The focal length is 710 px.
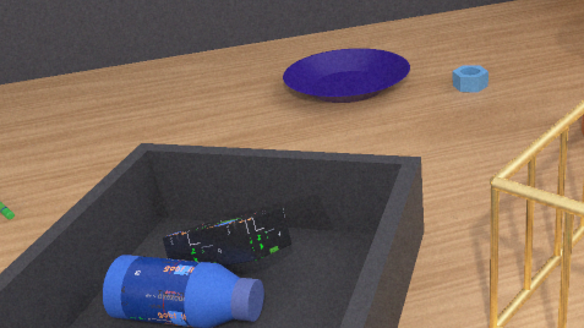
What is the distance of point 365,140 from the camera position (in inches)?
30.92

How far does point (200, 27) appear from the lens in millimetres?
1090

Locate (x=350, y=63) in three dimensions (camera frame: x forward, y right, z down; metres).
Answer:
(0.968, 0.080, -0.138)

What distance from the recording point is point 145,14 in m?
1.06

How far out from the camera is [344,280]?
22.46 inches

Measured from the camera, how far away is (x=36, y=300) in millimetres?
529

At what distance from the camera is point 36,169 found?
0.82m

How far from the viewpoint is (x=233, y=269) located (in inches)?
23.74

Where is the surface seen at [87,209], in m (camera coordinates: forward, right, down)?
(0.578, -0.159, 0.035)

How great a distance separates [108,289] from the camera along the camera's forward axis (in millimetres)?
540

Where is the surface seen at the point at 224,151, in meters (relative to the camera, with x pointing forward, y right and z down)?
(0.636, -0.059, -0.012)

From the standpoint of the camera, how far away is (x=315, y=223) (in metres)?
0.64
